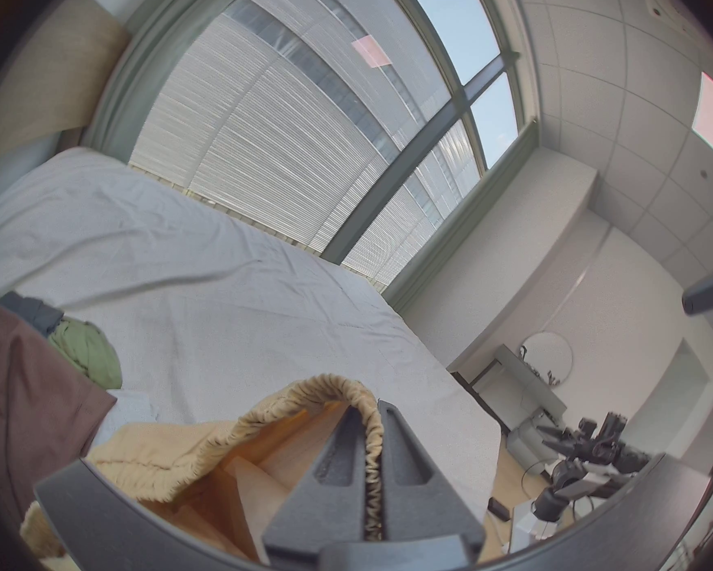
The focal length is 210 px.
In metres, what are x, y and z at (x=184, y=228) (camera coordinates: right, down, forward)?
(-0.561, -0.191, 0.568)

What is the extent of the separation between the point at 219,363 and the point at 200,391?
7.0cm

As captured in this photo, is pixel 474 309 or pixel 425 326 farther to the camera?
pixel 425 326

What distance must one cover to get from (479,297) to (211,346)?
2105 mm

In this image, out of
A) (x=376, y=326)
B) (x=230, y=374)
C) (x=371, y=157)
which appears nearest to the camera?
(x=230, y=374)

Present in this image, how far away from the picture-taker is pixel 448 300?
203.1 cm

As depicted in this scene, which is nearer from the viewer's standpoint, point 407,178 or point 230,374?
point 230,374

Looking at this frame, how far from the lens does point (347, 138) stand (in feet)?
3.758

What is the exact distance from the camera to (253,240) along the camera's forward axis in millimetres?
874

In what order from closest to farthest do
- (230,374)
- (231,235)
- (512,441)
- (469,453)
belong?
(230,374) < (469,453) < (231,235) < (512,441)

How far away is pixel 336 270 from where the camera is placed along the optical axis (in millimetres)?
1378

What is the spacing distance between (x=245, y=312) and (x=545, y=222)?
252.3cm

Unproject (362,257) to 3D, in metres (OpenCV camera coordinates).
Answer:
(0.049, -0.231, 1.727)

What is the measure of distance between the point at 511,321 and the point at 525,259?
909 mm

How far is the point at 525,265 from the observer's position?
165.4cm

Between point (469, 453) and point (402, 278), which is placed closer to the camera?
point (469, 453)

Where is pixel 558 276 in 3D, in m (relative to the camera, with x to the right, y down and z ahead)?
(2.460, -0.139, 1.926)

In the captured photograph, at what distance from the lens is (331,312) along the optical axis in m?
0.809

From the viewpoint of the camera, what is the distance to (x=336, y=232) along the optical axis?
60.49 inches

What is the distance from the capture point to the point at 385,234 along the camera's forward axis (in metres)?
1.698

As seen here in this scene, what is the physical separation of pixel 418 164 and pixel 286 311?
135.5cm

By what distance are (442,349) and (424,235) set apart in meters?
1.128

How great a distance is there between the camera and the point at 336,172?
125.6cm
